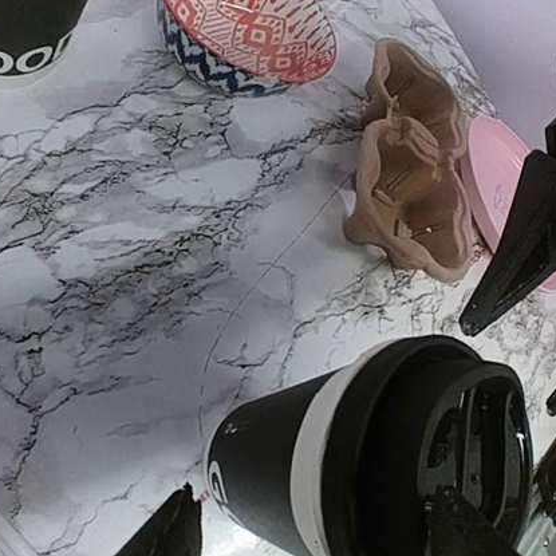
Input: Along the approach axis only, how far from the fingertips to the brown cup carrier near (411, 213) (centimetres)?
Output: Estimated 25.9 centimetres.
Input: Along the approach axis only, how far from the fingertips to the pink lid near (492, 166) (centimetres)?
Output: Estimated 39.3 centimetres.
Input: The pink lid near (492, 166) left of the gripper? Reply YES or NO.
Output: NO.
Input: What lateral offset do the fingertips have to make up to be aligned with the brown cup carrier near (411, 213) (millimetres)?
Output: Maybe 73 millimetres to the right.
